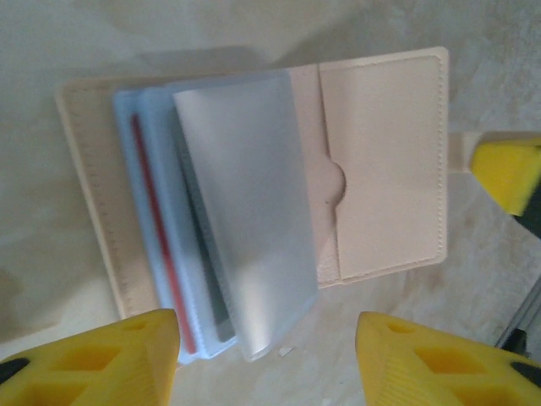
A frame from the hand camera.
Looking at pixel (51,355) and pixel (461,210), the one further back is pixel (461,210).
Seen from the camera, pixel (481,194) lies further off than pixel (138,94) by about 0.199 m.
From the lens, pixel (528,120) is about 0.356 m away.
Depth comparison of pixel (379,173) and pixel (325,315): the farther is pixel (325,315).
